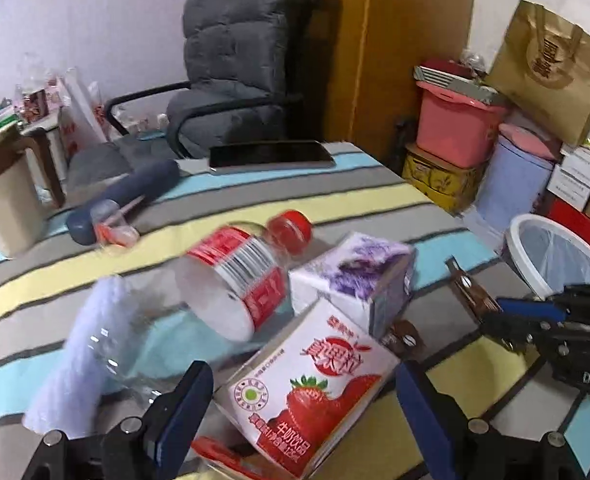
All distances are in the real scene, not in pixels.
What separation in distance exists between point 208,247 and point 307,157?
264 millimetres

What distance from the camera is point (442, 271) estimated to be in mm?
226

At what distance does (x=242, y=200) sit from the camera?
295 millimetres

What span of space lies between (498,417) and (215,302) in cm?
18.1

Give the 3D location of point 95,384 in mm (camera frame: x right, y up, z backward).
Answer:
(-107, -71, -117)

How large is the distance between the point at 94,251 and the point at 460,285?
0.30 metres

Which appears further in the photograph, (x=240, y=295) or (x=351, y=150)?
(x=351, y=150)

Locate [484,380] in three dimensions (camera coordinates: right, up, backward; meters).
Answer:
(0.121, -0.084, -0.146)

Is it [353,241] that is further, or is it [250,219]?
[250,219]

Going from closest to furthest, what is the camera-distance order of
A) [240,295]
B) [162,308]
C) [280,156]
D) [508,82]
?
1. [240,295]
2. [162,308]
3. [280,156]
4. [508,82]

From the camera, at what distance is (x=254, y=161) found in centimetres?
35.9

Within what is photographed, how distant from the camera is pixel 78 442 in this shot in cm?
5.4

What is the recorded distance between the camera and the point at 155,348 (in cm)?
15.8

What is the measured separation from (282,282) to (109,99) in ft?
3.55

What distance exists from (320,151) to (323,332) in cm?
31.7

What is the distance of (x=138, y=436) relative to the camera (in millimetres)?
59

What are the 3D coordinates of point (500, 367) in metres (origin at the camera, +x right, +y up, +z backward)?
(0.139, -0.081, -0.152)

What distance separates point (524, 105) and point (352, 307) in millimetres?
781

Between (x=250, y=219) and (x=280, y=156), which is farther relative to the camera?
(x=280, y=156)

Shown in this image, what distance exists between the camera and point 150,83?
3.015 feet

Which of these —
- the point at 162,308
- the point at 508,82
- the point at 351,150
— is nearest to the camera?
the point at 162,308

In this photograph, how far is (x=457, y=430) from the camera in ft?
0.20

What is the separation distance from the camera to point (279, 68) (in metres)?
0.48
